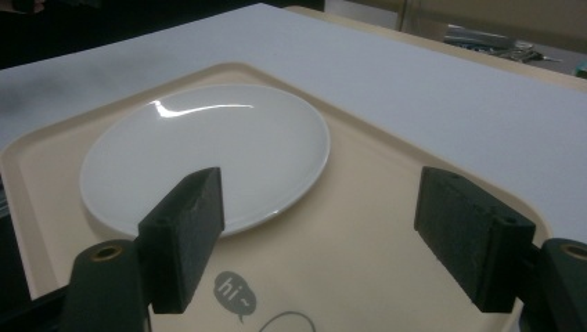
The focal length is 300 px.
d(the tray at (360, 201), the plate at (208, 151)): 14 cm
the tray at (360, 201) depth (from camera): 23 cm
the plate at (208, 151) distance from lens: 28 cm
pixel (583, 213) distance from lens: 22 cm
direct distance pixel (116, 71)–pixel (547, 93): 54 cm
